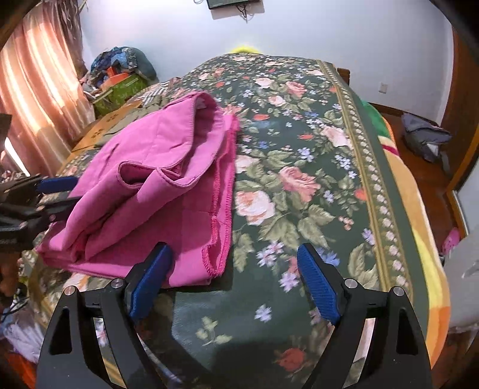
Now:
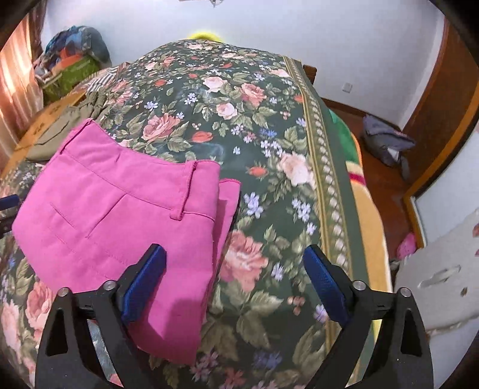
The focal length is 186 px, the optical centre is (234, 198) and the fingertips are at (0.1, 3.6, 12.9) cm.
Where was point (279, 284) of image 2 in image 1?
[330, 205]
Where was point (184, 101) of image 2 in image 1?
[243, 95]
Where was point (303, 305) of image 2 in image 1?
[352, 224]
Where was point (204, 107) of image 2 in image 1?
[259, 99]
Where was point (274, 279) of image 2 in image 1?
[326, 200]
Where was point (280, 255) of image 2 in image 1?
[330, 186]
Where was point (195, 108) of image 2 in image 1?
[252, 99]
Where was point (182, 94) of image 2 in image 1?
[240, 90]
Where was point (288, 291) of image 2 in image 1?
[338, 212]
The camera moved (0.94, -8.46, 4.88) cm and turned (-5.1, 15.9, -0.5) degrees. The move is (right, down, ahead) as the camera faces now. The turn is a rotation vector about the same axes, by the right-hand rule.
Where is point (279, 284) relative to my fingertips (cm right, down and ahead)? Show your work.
In image 1: (330, 205)
Lens distortion: too large to triangulate
Depth ≈ 14.7 cm
Right of the camera ≈ 4.0 cm
Down from the camera ≈ 7.6 cm
Offset = (right, down, depth) - fingertips = (4.0, 7.6, 14.7) - (0.1, 3.6, 12.9) = (3.9, 4.0, 1.8) cm
Would the fingertips close on that exact spot? no
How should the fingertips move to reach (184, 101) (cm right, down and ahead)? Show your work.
In image 1: (243, 95)
Lens distortion: too large to triangulate
Depth ≈ 26.0 cm
Right of the camera ≈ -7.9 cm
Down from the camera ≈ -15.5 cm
Offset = (right, down, depth) - fingertips = (-7.9, -15.5, 26.0) - (0.1, 3.6, 12.9) = (-8.0, -19.1, 13.1) cm
Would the fingertips close on that exact spot? no
